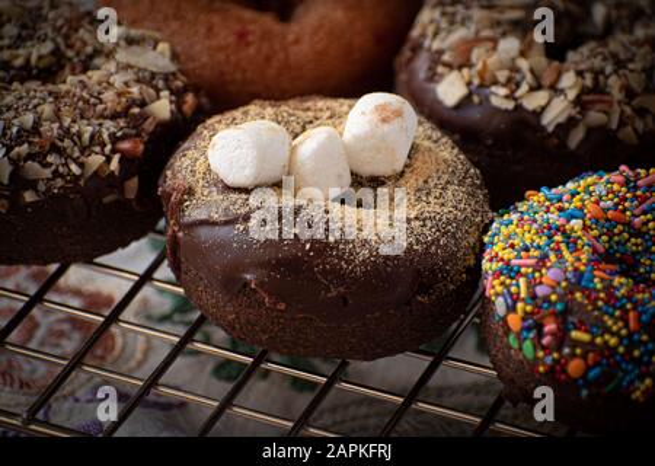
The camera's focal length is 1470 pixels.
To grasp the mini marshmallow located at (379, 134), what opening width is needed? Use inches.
0.5 in wide.
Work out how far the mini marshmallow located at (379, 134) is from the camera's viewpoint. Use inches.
Around 11.5 in.
